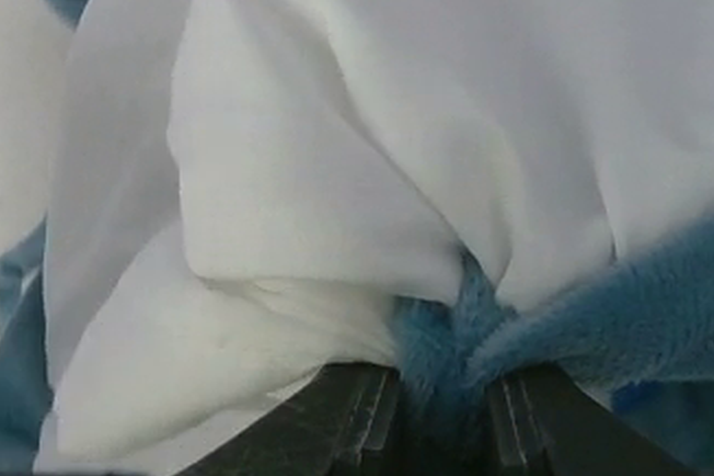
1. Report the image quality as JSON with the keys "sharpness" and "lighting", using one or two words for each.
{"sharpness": "slightly blurry", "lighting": "dim"}
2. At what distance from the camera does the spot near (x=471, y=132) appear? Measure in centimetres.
12.8
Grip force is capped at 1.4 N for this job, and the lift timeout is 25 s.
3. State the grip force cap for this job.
1.4 N
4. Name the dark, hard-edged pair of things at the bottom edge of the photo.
Gripper jaws
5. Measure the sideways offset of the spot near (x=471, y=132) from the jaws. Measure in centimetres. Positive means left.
-0.7
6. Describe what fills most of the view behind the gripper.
Rumpled white and blue fabric
